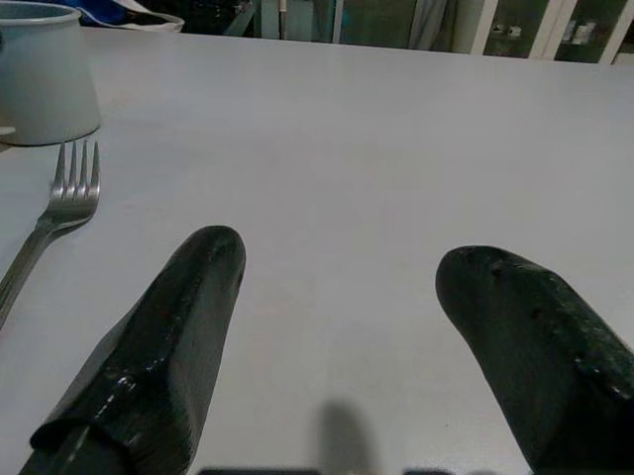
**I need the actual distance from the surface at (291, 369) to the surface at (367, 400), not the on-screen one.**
~29 mm

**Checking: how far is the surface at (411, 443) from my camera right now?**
~127 mm

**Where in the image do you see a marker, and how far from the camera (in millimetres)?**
The camera can't see the marker from here.

